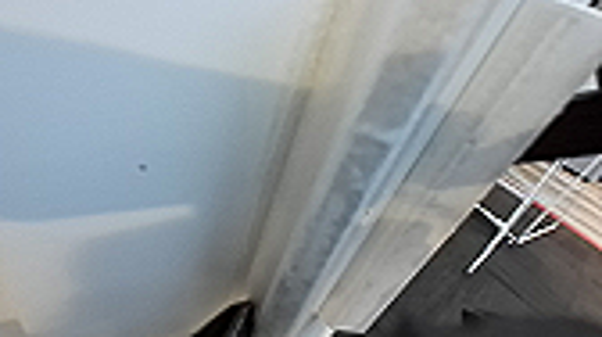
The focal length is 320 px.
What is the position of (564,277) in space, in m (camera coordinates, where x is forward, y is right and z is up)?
(1.698, 1.424, -0.536)

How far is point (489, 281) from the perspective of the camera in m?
1.558

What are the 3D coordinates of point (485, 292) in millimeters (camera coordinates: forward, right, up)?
(1498, 884, -539)

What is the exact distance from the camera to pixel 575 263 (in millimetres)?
1815

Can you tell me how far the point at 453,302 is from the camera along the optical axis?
1405 millimetres

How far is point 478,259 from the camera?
165.3cm

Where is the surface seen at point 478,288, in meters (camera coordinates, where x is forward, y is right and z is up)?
(1.503, 0.853, -0.524)

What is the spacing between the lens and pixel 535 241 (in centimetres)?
189.7

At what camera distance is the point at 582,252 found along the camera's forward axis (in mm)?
1915

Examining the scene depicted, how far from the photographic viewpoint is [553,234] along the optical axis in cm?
199.3

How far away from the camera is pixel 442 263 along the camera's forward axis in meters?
1.576

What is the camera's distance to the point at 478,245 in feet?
5.752
